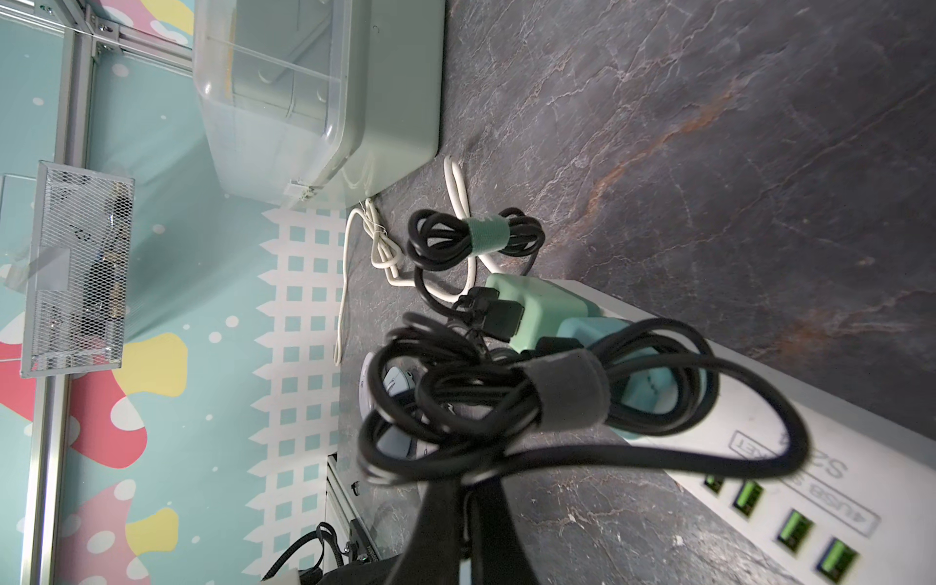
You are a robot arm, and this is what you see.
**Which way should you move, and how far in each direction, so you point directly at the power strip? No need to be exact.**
114 mm right and 15 mm down.

